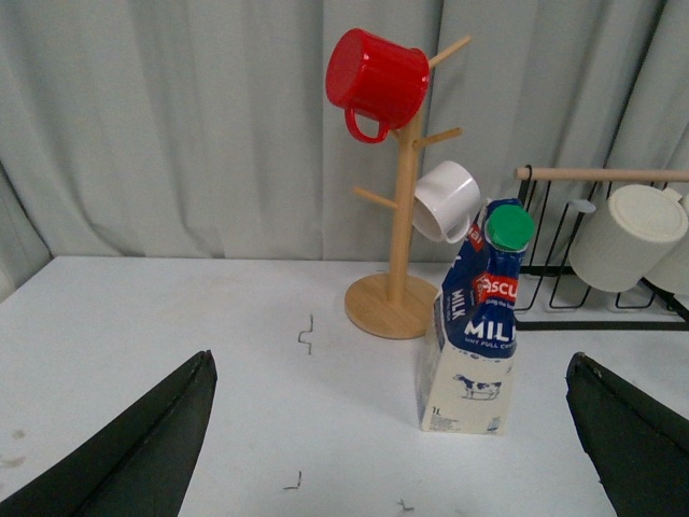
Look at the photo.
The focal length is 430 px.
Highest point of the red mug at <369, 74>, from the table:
30.6 centimetres
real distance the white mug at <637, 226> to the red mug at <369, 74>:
29.9 centimetres
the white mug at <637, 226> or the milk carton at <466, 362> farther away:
the white mug
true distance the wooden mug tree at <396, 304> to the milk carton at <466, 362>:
20.7 centimetres
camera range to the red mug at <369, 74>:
35.3 centimetres
